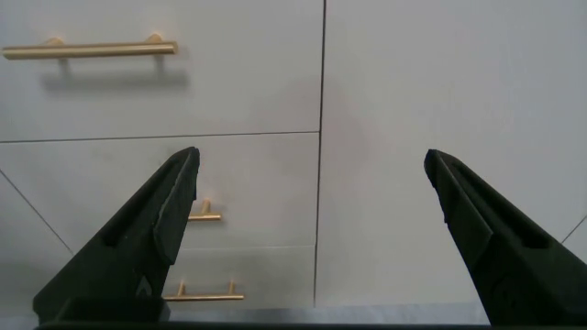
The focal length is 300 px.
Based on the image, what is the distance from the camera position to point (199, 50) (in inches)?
10.42

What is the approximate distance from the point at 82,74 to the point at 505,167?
48.4 centimetres

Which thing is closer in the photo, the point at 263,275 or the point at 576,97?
the point at 576,97

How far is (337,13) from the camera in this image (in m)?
0.247

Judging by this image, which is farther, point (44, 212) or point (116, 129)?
point (44, 212)

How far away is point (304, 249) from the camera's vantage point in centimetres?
48.6

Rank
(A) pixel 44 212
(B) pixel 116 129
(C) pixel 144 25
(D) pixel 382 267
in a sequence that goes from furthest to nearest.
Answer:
(D) pixel 382 267 → (A) pixel 44 212 → (B) pixel 116 129 → (C) pixel 144 25

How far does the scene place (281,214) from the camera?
0.423m

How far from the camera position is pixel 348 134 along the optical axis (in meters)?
0.333

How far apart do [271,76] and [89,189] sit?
278 millimetres

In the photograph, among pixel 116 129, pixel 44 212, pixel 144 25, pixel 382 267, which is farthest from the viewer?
pixel 382 267

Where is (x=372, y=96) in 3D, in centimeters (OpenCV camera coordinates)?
(8.2, -6.9, 30.3)

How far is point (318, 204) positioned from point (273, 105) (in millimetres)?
166

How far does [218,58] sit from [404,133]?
211mm

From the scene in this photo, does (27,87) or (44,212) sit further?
(44,212)

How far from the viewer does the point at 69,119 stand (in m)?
0.308

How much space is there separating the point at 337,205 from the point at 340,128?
0.427ft

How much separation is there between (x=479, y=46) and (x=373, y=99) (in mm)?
102

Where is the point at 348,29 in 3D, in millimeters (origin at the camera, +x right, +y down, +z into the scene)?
(48, -116, 257)

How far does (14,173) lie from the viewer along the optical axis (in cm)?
35.5

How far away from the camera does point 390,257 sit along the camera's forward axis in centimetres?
51.3

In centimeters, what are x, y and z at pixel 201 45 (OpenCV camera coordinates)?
(-7.9, -10.5, 26.2)

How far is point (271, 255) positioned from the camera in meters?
0.496
